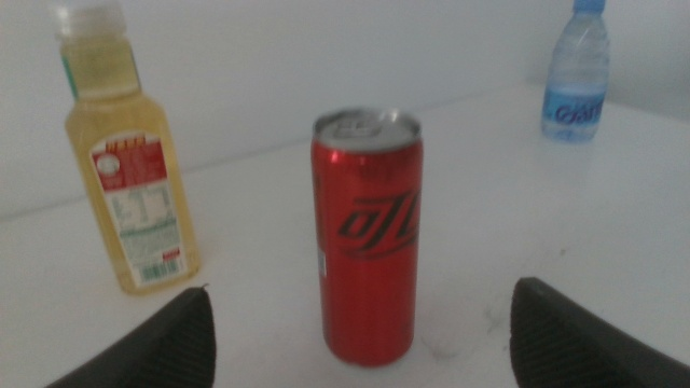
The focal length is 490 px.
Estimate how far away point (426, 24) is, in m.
0.656
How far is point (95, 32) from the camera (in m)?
0.282
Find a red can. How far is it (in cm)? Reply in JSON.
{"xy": [364, 215], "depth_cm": 23.1}
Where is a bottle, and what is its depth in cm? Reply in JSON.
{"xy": [578, 70], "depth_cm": 52.0}
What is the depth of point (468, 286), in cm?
35.6
